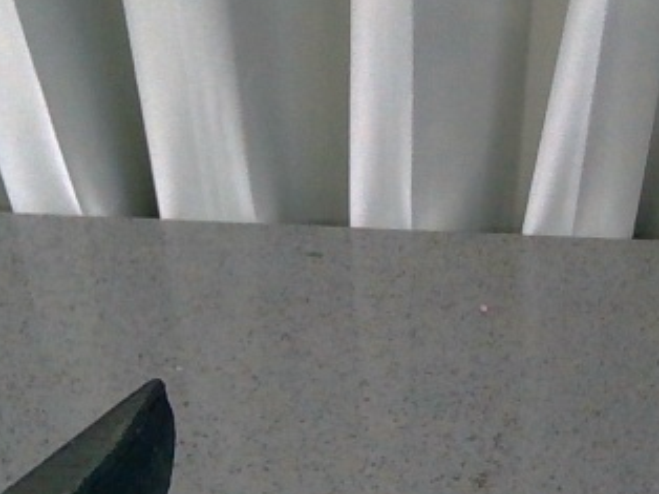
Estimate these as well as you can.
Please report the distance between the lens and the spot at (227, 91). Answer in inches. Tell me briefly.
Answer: The camera sees the spot at (227, 91) at a depth of 23.4 in.
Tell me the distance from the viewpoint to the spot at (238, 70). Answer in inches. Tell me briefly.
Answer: From where the picture was taken, the spot at (238, 70) is about 23.1 in away.
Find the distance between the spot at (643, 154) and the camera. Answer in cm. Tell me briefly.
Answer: The camera is separated from the spot at (643, 154) by 58.4 cm.
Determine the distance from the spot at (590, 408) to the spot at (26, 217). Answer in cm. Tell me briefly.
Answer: The spot at (590, 408) and the spot at (26, 217) are 46.6 cm apart.
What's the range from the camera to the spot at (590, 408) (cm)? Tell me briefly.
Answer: The spot at (590, 408) lies at roughly 47.5 cm from the camera.
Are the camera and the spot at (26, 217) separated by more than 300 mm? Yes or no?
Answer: yes
